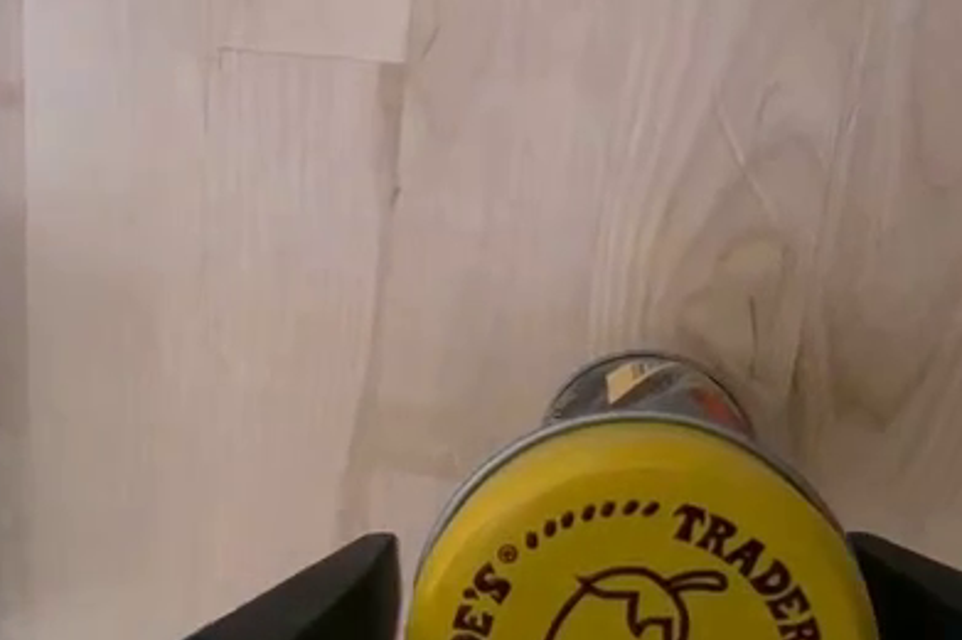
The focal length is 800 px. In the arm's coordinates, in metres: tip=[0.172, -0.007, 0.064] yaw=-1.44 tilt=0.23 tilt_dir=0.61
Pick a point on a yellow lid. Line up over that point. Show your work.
Yellow lid: at (643, 636)
Where the gripper would land: (612, 580)
Error right in the image ~ 0.004 m
Error up in the image ~ 0.007 m (measured in the arm's xy plane; from this camera angle, the point appears below the landing spot)
Image right, in the arm's axes = (cos(yaw), sin(yaw)) = (cos(-1.44), sin(-1.44)) = (0.130, -0.991)
Image up, in the arm's axes = (-sin(yaw), cos(yaw)) = (0.991, 0.130)
Move = error right * image right + error up * image up = 0.004 * (0.130, -0.991) + 0.007 * (0.991, 0.130) = (0.007, -0.003) m
New position = tip + move = (0.172, -0.007) + (0.007, -0.003) = (0.179, -0.010) m
Distance to move = sqrt(0.007**2 + (-0.003)**2) = 0.008 m
Lined up to begin with (within 0.02 m)? 0.008 < 0.02, so yes
